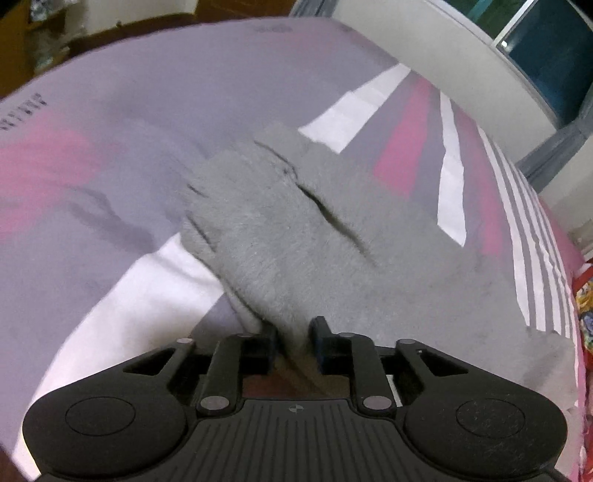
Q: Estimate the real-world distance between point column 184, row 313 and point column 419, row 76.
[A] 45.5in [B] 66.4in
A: A
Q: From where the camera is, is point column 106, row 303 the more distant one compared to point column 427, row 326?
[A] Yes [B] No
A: B
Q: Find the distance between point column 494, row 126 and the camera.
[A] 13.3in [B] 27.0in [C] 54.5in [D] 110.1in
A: C
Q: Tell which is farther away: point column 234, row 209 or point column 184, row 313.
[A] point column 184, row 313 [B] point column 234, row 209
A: B
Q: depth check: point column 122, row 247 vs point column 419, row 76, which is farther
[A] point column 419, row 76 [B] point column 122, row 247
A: A
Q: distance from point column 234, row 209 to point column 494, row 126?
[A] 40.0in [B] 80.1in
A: B
